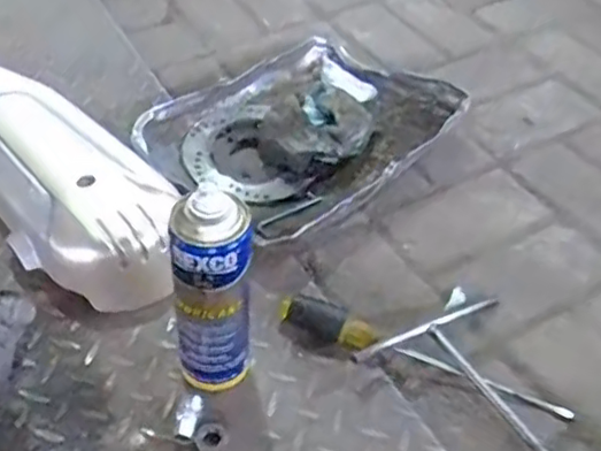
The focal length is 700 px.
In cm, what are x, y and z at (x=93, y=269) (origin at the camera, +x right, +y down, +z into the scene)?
(-20.8, 4.4, 68.9)

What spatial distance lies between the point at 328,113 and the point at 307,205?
0.402 feet

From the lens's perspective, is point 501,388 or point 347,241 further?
point 347,241

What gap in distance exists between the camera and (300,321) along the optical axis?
702 millimetres

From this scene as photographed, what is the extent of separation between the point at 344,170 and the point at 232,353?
0.340 metres

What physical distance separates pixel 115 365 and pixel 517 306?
41.9 centimetres

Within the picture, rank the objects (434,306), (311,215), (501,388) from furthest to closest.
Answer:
(311,215) > (434,306) > (501,388)

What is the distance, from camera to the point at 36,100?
2.695 ft

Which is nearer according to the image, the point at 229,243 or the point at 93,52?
the point at 229,243

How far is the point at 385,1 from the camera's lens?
4.054 ft

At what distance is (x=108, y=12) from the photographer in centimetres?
107.9

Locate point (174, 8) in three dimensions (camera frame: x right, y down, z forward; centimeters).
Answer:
(-21.5, -36.9, 117.5)

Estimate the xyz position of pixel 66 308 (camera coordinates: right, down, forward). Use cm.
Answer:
(-24.4, 8.7, 71.3)

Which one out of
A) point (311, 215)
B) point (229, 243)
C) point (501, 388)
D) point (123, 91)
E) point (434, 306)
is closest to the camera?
point (229, 243)

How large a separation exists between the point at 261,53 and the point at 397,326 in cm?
48.8

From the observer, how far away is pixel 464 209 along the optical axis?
0.872m

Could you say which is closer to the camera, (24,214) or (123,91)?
(24,214)

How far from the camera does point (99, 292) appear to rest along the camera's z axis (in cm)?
70.0

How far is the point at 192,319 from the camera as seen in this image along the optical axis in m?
0.580

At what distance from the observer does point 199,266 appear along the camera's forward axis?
0.526 m

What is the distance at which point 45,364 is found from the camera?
0.657 meters

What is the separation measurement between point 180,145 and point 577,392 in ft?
1.751

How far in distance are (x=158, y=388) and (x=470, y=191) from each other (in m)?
0.459
